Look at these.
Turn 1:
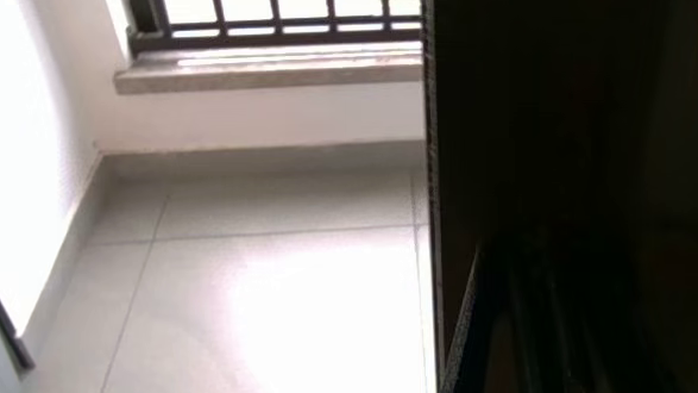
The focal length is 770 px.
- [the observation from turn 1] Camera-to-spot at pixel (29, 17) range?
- ~1.7 m
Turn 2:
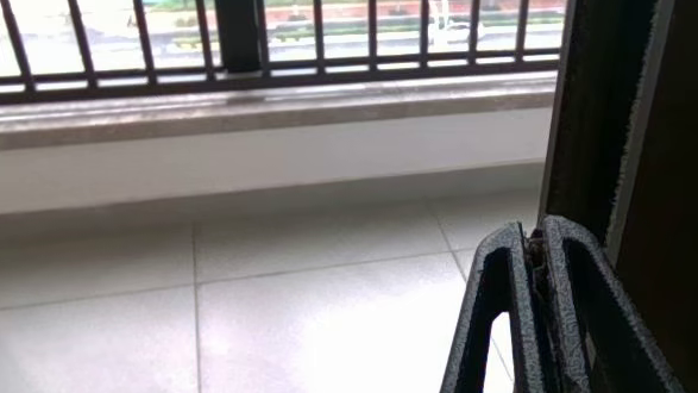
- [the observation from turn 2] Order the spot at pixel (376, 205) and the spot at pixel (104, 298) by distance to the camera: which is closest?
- the spot at pixel (104, 298)
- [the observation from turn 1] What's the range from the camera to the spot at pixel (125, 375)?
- ~1.5 m
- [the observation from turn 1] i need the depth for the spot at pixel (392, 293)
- ~1.6 m
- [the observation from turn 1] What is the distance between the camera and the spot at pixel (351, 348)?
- ~1.5 m
